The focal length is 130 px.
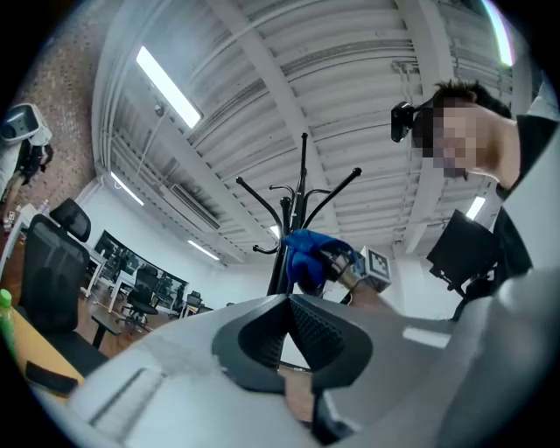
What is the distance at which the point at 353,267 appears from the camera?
8.36 inches

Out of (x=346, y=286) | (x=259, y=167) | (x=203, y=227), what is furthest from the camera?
(x=203, y=227)

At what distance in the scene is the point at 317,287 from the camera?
0.244 meters

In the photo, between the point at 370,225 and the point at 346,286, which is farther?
the point at 370,225

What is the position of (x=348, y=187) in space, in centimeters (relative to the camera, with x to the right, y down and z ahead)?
(98.0, -65.6, 192.4)

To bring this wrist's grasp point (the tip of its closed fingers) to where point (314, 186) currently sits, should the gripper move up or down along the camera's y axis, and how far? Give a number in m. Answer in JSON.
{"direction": "up", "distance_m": 0.637}

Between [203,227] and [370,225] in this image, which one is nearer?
[370,225]

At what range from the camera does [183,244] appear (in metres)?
3.991

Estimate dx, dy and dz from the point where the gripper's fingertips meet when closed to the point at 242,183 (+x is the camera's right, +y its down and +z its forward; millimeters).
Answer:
(-140, -191, 264)

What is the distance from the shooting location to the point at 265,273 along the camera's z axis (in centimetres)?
392.8

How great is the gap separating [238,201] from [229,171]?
0.690 meters

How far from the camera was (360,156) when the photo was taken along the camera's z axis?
1.494 m

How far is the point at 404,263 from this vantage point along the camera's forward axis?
2.393 m

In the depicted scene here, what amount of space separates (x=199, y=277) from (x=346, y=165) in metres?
5.802

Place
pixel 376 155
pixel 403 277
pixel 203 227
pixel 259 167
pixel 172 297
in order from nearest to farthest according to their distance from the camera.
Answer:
pixel 376 155
pixel 259 167
pixel 403 277
pixel 203 227
pixel 172 297

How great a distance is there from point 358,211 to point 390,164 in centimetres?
100.1

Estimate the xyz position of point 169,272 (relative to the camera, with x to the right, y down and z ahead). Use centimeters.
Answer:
(-406.6, 151.4, 354.5)

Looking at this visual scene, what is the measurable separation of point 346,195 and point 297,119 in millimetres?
1401

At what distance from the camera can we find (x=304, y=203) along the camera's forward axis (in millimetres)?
410

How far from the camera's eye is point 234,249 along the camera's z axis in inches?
171.77

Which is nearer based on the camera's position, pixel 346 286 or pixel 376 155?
pixel 346 286

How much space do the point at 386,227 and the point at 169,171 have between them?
4.789 m

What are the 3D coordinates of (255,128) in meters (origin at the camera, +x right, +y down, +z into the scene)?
(-0.410, -1.311, 1.439)

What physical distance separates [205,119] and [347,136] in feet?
6.329

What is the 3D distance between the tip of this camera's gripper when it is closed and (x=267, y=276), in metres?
4.010

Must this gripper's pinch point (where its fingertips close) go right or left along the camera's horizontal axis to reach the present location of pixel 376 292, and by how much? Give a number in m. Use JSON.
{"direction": "right", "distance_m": 0.162}

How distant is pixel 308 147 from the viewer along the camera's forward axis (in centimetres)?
139.8
